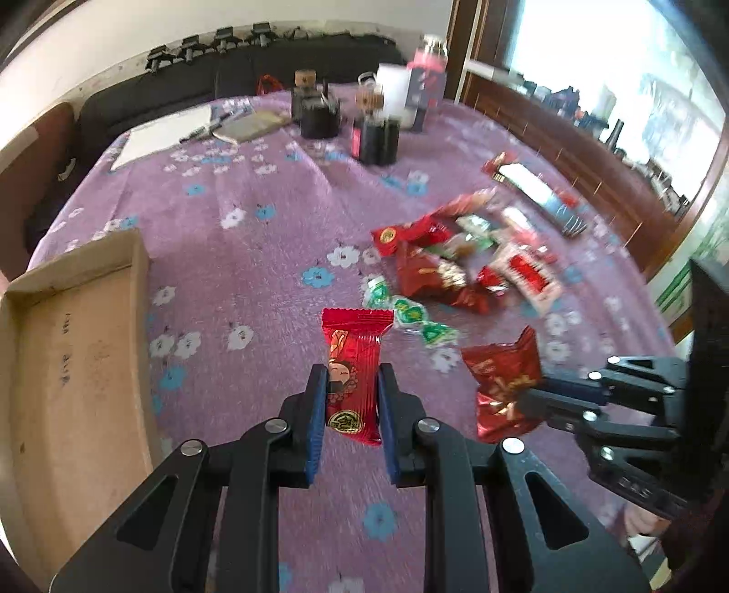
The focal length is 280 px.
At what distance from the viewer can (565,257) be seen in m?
0.26

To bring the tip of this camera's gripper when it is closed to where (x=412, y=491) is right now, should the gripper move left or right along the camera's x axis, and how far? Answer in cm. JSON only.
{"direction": "right", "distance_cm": 3.5}

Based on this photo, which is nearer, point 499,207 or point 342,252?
point 342,252

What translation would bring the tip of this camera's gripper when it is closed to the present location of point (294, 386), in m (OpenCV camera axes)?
(-0.035, 0.018, 0.033)

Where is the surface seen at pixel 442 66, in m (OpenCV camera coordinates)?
(0.180, -0.464, 0.394)

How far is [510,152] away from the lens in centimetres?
41.4

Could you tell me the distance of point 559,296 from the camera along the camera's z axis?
0.753 ft

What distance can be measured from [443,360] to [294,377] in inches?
3.95

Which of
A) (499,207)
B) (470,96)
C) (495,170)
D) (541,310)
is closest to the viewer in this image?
(541,310)

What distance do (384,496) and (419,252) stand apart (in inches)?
6.92

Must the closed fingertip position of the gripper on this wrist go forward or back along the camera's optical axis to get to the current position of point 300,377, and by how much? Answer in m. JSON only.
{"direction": "forward", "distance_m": 0.038}

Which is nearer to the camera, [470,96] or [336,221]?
[336,221]

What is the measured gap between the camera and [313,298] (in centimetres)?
20.2

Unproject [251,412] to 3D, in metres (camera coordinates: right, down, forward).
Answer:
(-0.060, 0.067, 0.151)

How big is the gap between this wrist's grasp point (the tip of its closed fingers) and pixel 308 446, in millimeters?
58

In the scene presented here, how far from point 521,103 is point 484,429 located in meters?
1.27

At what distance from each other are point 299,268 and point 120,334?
15.4 cm

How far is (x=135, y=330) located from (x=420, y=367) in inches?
7.30

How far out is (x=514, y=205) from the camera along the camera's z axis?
0.970 ft

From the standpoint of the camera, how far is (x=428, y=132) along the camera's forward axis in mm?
412

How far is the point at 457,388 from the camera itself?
6.75 inches

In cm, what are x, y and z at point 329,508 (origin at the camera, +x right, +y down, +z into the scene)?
(-1.2, 11.4, 12.3)

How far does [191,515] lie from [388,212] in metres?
0.27

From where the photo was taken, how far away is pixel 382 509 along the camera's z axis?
0.407ft

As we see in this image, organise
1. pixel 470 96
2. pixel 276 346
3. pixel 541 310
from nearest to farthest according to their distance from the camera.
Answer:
pixel 276 346
pixel 541 310
pixel 470 96

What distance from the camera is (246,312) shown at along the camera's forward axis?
0.621 feet
